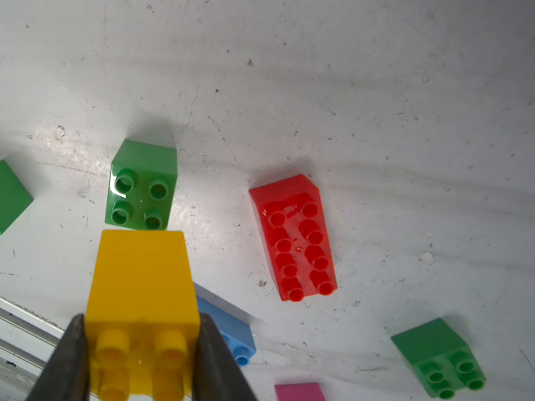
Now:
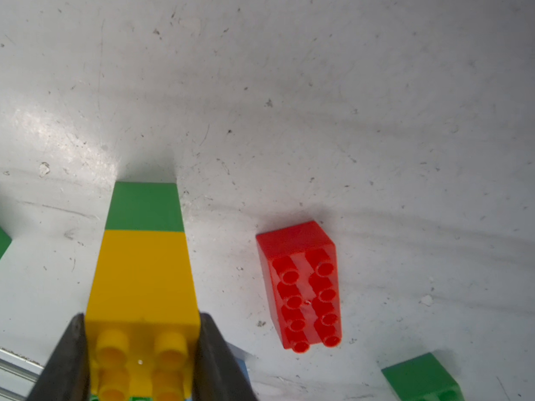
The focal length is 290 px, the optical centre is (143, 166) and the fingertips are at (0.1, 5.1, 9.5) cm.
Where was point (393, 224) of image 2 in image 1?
[380, 175]
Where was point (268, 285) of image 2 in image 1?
[265, 242]
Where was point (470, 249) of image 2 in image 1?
[463, 201]
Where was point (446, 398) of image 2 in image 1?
[456, 359]
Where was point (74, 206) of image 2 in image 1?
[86, 166]
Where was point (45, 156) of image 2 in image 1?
[61, 120]
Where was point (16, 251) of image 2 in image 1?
[37, 211]
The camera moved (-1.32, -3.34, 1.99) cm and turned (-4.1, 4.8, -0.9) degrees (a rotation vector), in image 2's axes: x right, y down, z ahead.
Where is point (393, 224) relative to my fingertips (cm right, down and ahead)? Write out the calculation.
In image 1: (380, 175)
Lens distortion: small
Without the rotation = (380, 175) rotated by (4.1, -4.8, 0.9) degrees = (342, 158)
Disparity in y = 158 − 224 = -66 px
Pixels from centre = 158 − 166 = -8 px
Depth = (focal length × move down − pixels from centre × move ahead) ÷ disparity = (290 × (-3.34) − (-8) × 1.99) ÷ (-66) = (-968.6 − (-15.92)) ÷ (-66) = -952.68 ÷ (-66) = 14.4 cm
Right of the camera ≈ 12.5 cm
Down from the camera ≈ 2.7 cm
Offset = (right, down, depth) − fingertips = (12.5, 2.7, 14.4) − (0.1, 5.1, 9.5) = (12.4, -2.4, 4.9) cm
Between the fingers? no
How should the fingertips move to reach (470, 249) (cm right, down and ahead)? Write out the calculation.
In image 1: (463, 201)
Lens distortion: small
Without the rotation = (463, 201) rotated by (4.1, -4.8, 0.9) degrees = (412, 182)
Disparity in y = 182 − 249 = -67 px
Pixels from centre = 182 − 166 = 16 px
Depth = (focal length × move down − pixels from centre × move ahead) ÷ disparity = (290 × (-3.34) − 16 × 1.99) ÷ (-67) = (-968.6 − 31.84) ÷ (-67) = -1000.44 ÷ (-67) = 14.9 cm
Right of the camera ≈ 16.9 cm
Down from the camera ≈ 4.0 cm
Offset = (right, down, depth) − fingertips = (16.9, 4.0, 14.9) − (0.1, 5.1, 9.5) = (16.8, -1.1, 5.4) cm
Between the fingers? no
